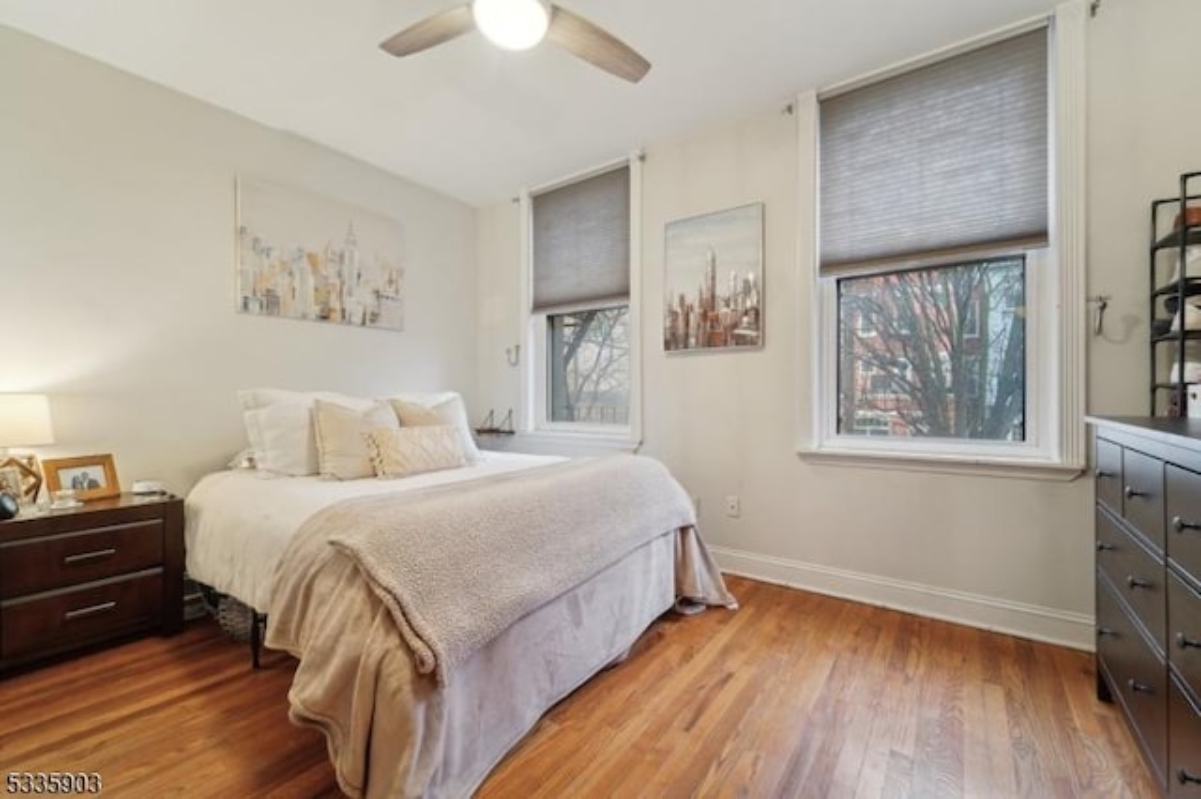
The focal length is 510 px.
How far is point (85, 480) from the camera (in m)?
2.193
